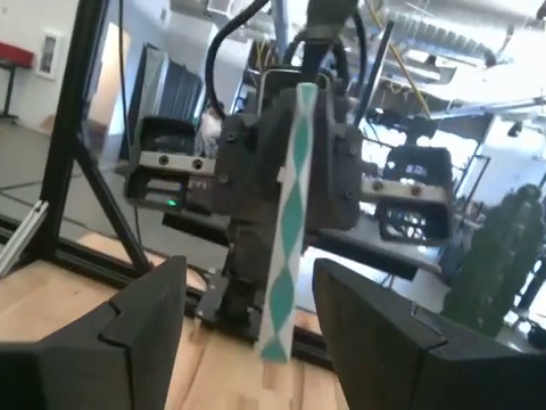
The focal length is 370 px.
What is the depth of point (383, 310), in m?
0.07
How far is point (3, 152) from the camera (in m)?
3.84
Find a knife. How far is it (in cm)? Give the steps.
Position in the image: (288, 216)
Edges: (271, 362), (311, 83)
Span in the image = √((311 − 271)² + (362 − 83)²) = 282 px
Real span ≈ 12.2 cm
Depth = focal length × real span ÷ span in the image = 370 × 12.2 ÷ 282 = 16.0 cm
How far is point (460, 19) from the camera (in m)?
3.67
